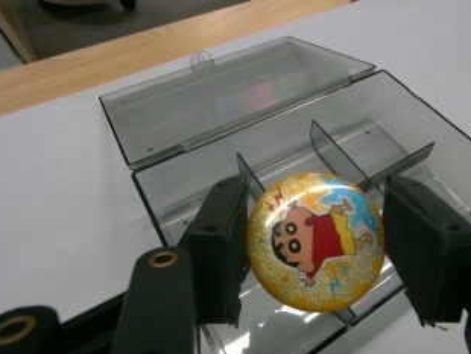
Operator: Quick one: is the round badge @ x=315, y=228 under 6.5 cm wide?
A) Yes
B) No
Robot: A
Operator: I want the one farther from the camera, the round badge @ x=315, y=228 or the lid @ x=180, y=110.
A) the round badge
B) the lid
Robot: B
